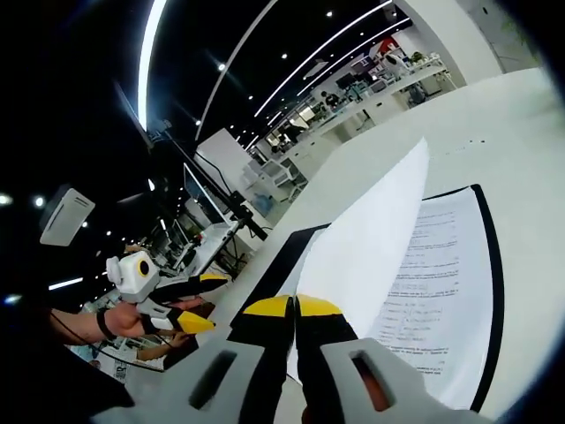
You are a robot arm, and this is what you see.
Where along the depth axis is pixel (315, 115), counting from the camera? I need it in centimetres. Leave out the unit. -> 506.8
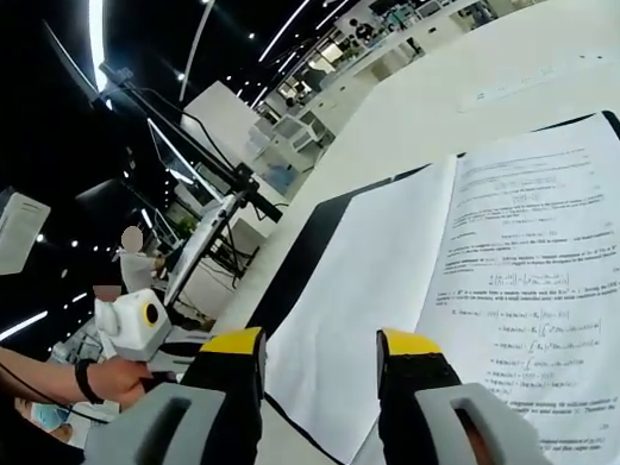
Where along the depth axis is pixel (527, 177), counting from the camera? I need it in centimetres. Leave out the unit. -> 14.4
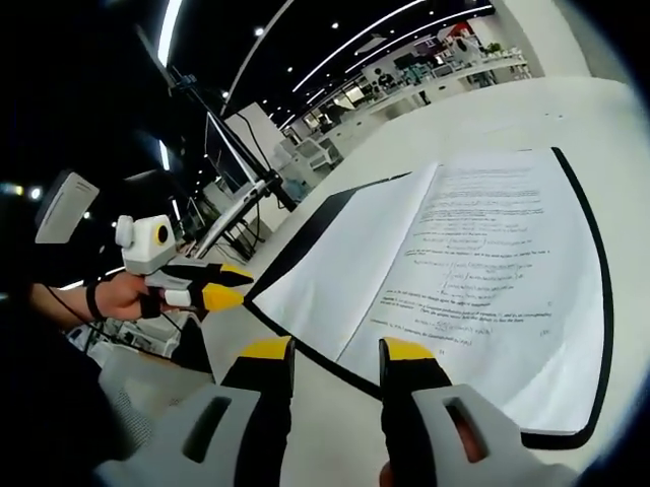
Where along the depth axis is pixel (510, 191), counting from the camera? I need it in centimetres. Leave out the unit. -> 15.7
